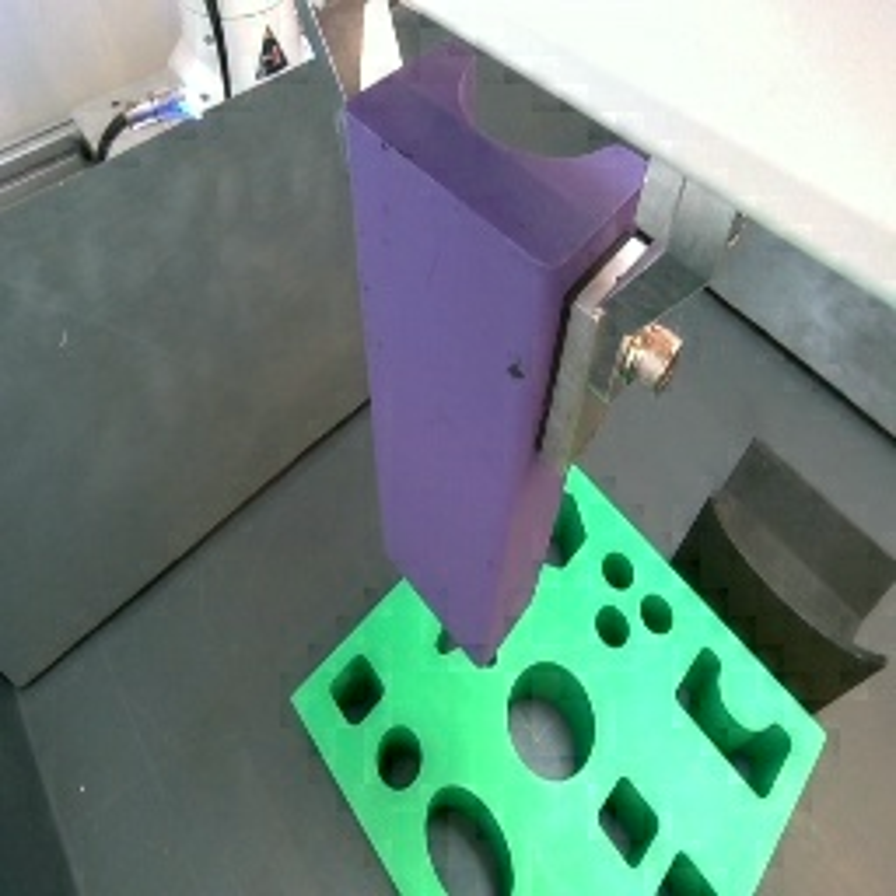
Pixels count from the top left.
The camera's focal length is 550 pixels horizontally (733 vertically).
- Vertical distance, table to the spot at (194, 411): 5.4 cm
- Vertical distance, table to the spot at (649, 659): 5.0 cm
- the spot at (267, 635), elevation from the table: 0.0 cm
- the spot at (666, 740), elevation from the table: 5.0 cm
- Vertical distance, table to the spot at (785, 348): 0.0 cm
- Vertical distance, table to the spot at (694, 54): 34.1 cm
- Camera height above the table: 37.1 cm
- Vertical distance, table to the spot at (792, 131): 33.9 cm
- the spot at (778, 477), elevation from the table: 3.0 cm
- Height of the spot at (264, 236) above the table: 10.0 cm
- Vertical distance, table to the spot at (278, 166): 12.4 cm
